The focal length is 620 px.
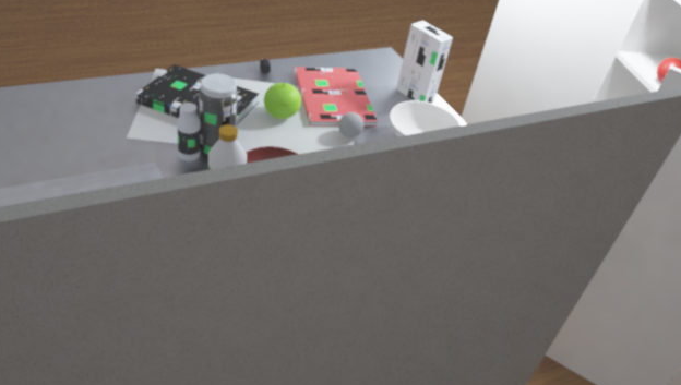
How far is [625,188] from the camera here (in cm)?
103.9

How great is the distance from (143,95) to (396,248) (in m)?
0.745

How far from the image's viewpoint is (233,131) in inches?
40.73

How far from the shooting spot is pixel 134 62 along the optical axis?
2.722 metres

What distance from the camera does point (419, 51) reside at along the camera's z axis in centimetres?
145.1

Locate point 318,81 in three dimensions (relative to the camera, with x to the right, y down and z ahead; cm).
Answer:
(-5.3, -26.8, 149.6)

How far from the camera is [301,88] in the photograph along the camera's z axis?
1.460 m

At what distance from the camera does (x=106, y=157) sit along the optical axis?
47.32 inches

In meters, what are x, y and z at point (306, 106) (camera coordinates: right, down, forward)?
(-0.077, -0.195, 1.409)

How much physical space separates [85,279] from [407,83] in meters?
1.042

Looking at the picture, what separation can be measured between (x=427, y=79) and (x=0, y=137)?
91.0 centimetres

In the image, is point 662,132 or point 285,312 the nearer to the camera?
point 285,312

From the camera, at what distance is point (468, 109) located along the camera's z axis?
220.3cm

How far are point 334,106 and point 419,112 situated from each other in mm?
196

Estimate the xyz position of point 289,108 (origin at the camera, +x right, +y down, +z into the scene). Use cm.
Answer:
(-10.9, -18.1, 133.8)

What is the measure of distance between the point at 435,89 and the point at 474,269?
636mm

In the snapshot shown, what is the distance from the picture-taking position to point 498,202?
34.94 inches

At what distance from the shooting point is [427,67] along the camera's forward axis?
1452 millimetres

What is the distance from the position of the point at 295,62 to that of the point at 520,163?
0.865m
